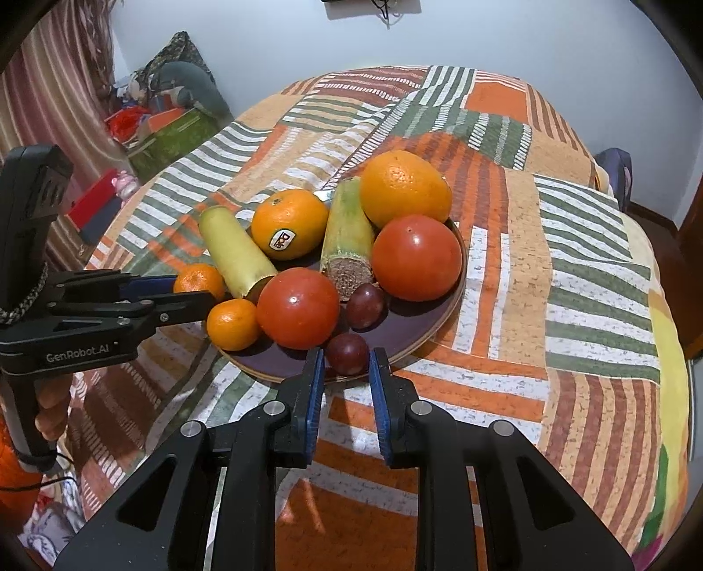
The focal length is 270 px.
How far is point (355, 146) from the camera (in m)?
0.308
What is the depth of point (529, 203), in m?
0.200
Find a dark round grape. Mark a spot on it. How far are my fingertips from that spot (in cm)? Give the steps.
Where the fingertips would meet: at (345, 366), depth: about 12.9 cm
Dark round grape: at (347, 354), depth: about 12.3 cm
Ahead = object depth - fingertip depth = 12.3 - 12.9 = -0.6 cm
Right of the fingertips: about 0.1 cm
Down from the fingertips: about -0.8 cm
Total distance = sqrt(ahead^2 + right^2 + down^2) = sqrt((-0.6)^2 + 0.1^2 + (-0.8)^2) = 1.0 cm
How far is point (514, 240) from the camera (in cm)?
17.8
